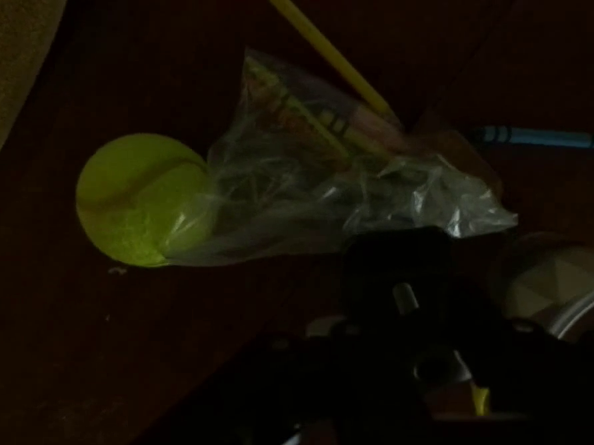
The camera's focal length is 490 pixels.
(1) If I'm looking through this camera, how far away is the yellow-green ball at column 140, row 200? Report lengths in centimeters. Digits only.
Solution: 21.4
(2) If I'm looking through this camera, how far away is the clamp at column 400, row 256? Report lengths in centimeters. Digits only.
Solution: 19.6
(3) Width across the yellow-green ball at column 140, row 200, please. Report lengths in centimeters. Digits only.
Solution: 6.0
